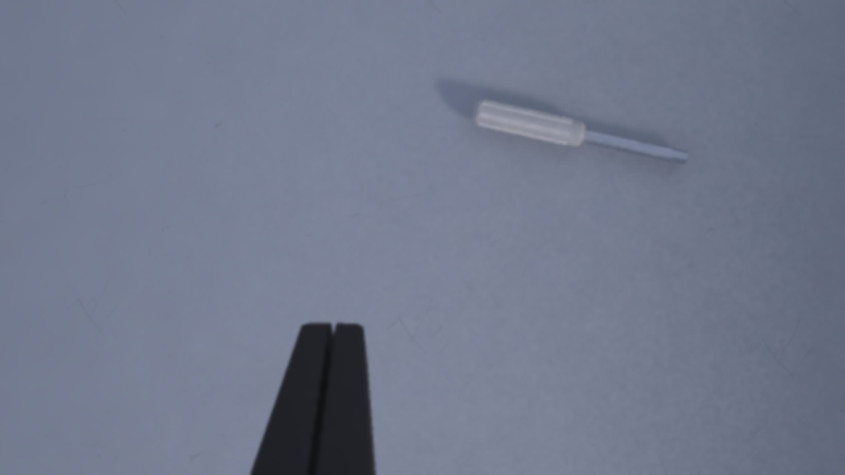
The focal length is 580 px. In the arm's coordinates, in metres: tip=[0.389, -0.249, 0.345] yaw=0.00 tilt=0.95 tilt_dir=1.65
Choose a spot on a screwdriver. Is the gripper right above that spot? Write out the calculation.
Screwdriver: at (563, 131)
Spot straight below the gripper: (440, 290)
Gap right in the picture ≈ 0.083 m
Gap up in the picture ≈ 0.109 m
Picture right, in the arm's axes = (cos(yaw), sin(yaw)) = (cos(0.00), sin(0.00)) = (1.000, 0.000)
Picture up, in the arm's axes = (-sin(yaw), cos(yaw)) = (0.000, 1.000)
Move = gap right × picture right + gap up × picture up = 0.083 × (1.000, 0.000) + 0.109 × (0.000, 1.000) = (0.083, 0.109) m
Goal = tip + move = (0.389, -0.249) + (0.083, 0.109) = (0.472, -0.140) m
Length of the move = √(0.083² + 0.109²) = 0.137 m
Lined up (within 0.02 m)? 0.137 ≥ 0.02, so no
